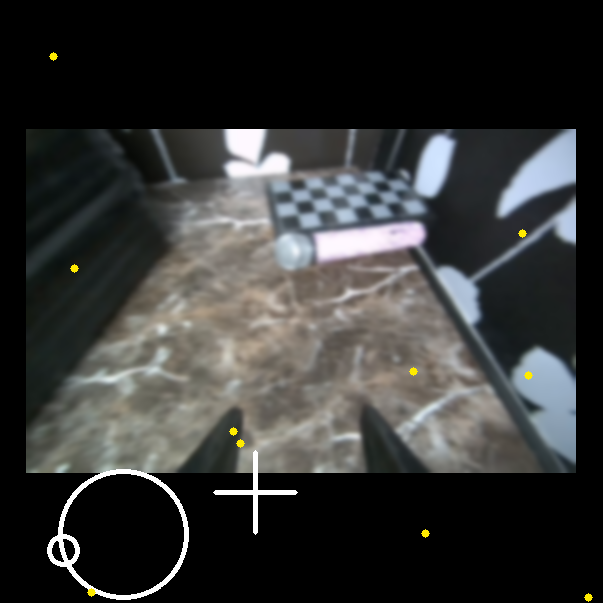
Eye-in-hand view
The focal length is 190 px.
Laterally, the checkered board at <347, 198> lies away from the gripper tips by 9 cm to the right.
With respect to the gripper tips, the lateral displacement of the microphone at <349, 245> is 8 cm to the right.
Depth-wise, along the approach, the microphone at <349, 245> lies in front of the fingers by 23 cm.
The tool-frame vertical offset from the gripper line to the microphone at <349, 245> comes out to 3 cm up.
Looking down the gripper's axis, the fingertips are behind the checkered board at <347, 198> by 33 cm.
